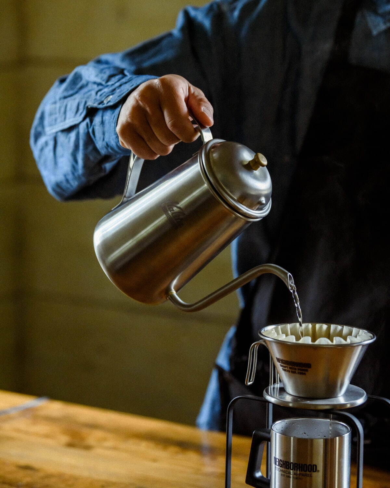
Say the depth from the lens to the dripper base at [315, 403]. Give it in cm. roughly 80 cm
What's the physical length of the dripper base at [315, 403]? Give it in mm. roughly 95 mm
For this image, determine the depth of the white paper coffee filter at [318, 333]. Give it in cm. roughly 88 cm
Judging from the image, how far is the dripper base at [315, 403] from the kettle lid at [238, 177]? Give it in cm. roughly 23 cm
